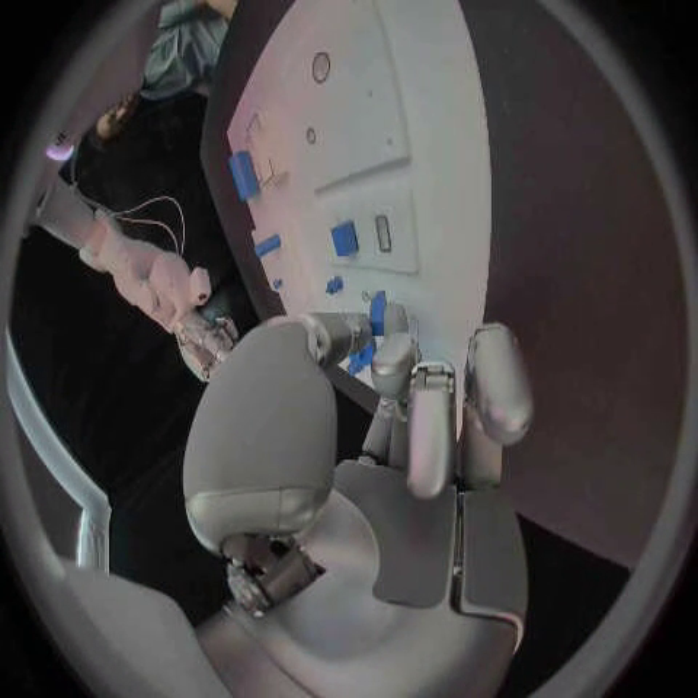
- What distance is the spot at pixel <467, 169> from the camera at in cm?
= 8.4
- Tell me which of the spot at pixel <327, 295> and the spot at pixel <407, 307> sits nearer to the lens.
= spot at pixel <407, 307>
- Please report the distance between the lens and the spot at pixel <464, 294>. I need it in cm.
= 12.7
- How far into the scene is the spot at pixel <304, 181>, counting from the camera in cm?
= 17.7
